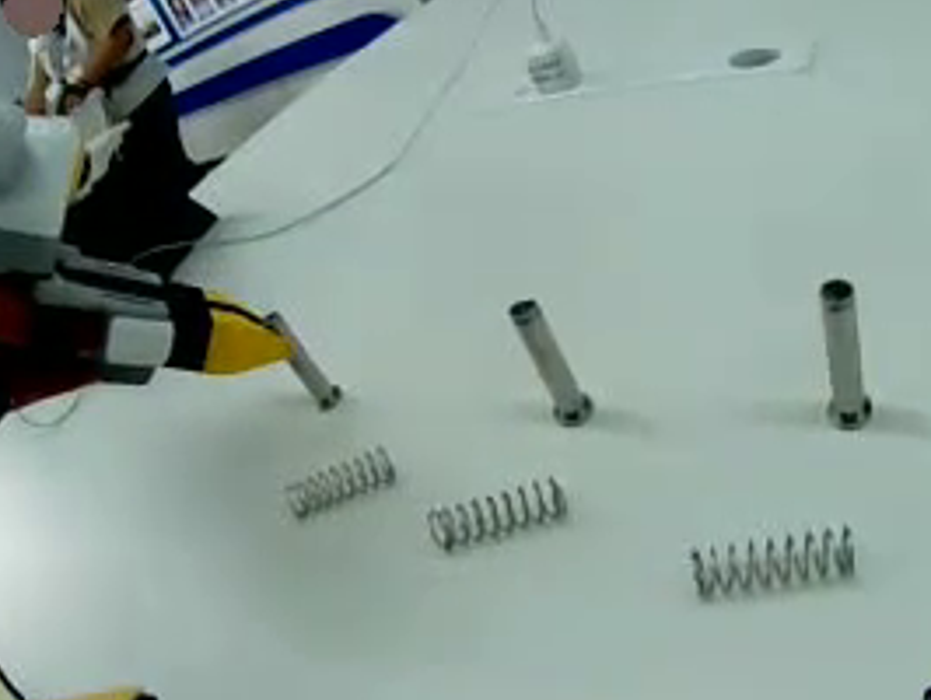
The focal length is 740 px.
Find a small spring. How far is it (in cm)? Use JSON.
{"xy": [523, 505], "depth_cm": 27.5}
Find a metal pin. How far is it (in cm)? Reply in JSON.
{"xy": [572, 407], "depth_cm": 30.0}
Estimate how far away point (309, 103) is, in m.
0.929
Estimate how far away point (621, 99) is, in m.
0.535
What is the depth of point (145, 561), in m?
0.338
